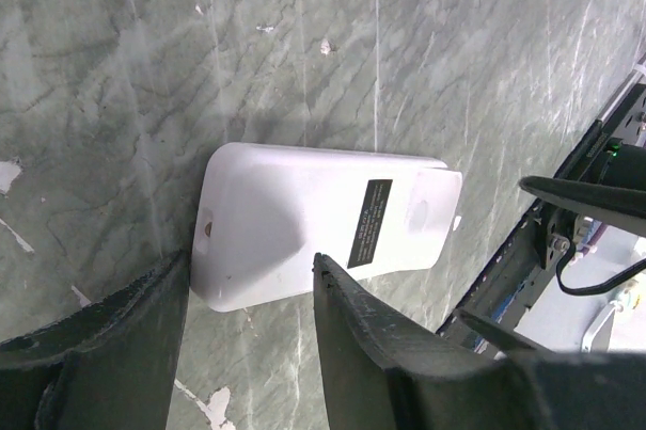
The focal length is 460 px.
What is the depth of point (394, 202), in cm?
18.7
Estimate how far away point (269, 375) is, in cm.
20.6
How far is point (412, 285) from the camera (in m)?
0.266
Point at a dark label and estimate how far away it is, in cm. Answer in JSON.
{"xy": [378, 186], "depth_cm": 17.7}
